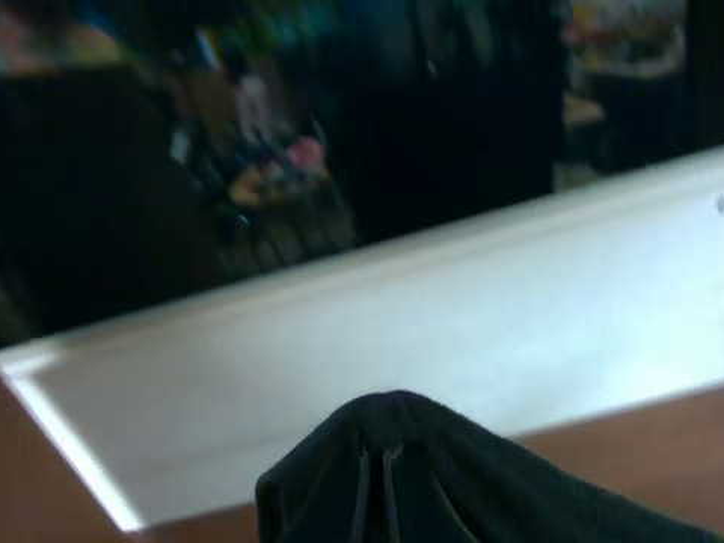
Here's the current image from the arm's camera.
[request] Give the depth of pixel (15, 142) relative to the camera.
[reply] About 61.5 centimetres
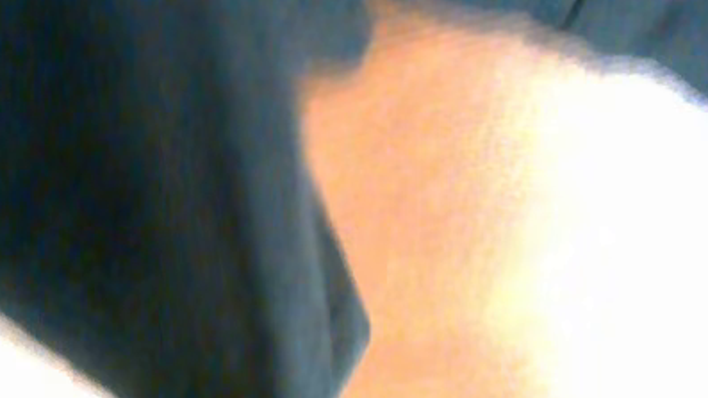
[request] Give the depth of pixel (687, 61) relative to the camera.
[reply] About 13.6 centimetres
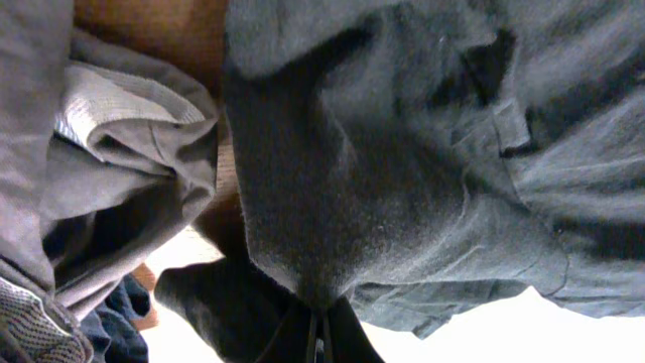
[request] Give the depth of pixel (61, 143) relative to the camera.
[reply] About 9.2 centimetres
